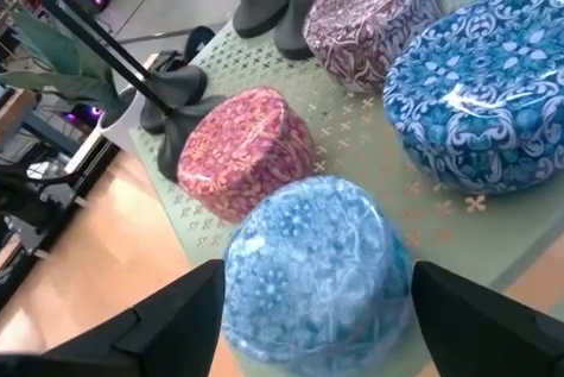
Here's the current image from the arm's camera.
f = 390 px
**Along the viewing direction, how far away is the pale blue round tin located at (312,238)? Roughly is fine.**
The range from the camera to the pale blue round tin located at (312,238) is 11cm.

